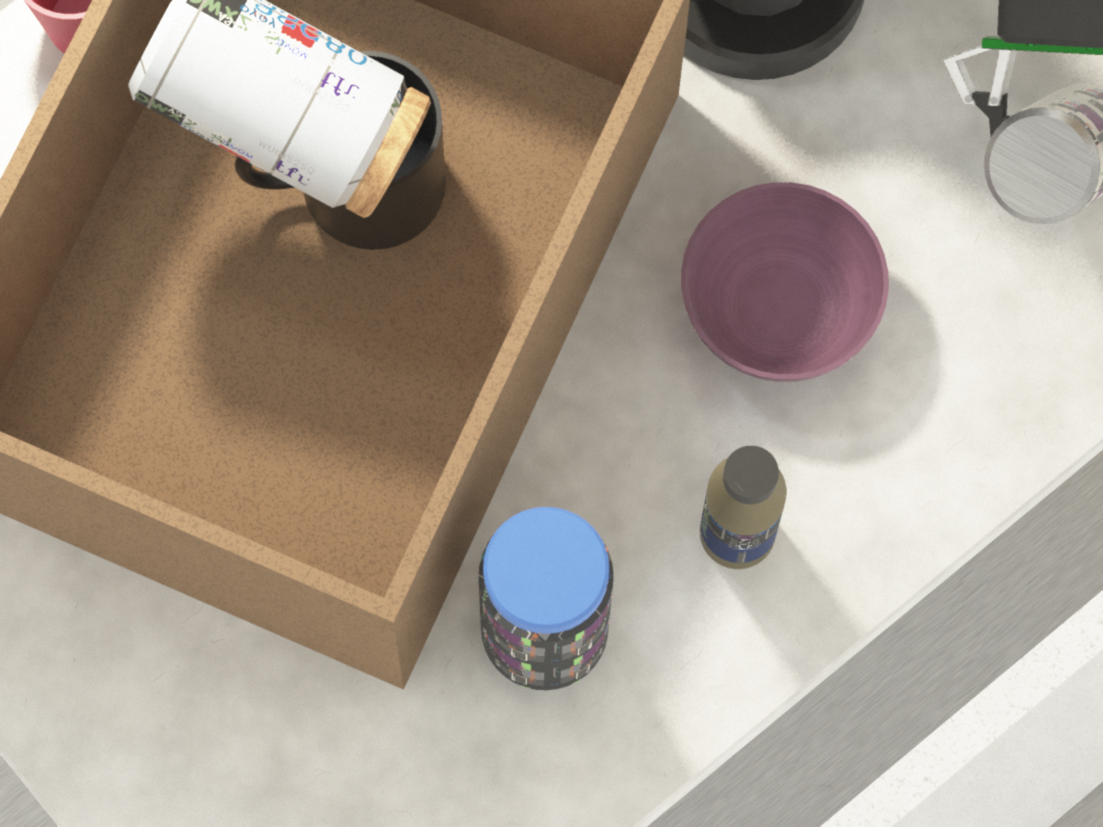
Prompt: What is the Euclidean distance between the bottle seen at (743,508) and the can seen at (1049,156), in metres?
Response: about 0.26 meters

Prompt: From where this photo was taken, how far away is the jar seen at (281,97), in metres?
Response: about 1.95 meters

Prompt: Estimate the camera's range to the spot at pixel (450,365). I need it in metres.
Response: about 2.11 meters

Prompt: In this picture, how far from the camera is the bottle seen at (743,508), in metres?
Response: about 1.98 meters

